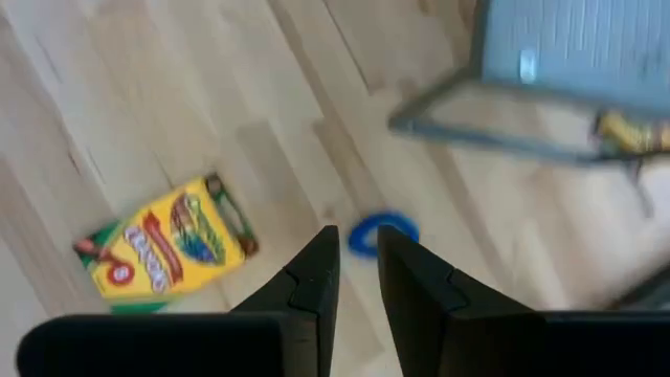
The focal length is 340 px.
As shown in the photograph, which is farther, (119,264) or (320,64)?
(320,64)

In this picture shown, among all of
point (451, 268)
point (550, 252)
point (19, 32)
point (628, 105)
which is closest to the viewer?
point (451, 268)

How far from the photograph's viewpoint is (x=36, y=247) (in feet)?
0.821

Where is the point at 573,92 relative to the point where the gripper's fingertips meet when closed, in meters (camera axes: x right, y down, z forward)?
(0.120, -0.070, 0.073)

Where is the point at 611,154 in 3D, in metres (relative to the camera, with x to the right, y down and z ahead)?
(0.281, -0.033, 0.340)

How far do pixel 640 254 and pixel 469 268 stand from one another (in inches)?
7.40

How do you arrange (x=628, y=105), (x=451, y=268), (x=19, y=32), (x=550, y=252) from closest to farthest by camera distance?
(x=451, y=268), (x=628, y=105), (x=19, y=32), (x=550, y=252)

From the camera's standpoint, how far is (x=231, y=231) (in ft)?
0.881

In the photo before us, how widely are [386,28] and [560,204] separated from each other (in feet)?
0.787

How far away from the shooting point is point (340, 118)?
0.970 ft

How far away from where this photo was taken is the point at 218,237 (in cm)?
26.4

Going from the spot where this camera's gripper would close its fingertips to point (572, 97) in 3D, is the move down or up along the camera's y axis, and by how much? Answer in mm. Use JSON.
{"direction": "up", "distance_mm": 68}

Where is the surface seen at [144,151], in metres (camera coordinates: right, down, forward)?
(-0.147, -0.028, 0.265)

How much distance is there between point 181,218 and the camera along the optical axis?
0.259 m

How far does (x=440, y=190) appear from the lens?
0.312 m

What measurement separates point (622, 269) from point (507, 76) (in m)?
0.296

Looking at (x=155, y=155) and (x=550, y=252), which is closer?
(x=155, y=155)

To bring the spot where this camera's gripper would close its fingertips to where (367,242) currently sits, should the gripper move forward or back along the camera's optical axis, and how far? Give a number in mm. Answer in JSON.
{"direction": "forward", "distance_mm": 181}

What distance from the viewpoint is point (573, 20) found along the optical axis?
0.587 feet

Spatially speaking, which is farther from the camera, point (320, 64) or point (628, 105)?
point (320, 64)

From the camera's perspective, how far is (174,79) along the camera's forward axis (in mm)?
270

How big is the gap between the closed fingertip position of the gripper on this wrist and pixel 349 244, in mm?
182

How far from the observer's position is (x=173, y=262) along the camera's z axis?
0.258 metres

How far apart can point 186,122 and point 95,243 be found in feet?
0.371

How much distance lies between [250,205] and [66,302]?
15.3cm

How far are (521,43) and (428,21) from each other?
6.19 inches

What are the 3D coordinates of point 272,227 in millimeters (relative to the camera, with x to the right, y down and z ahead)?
(-50, 34, 283)
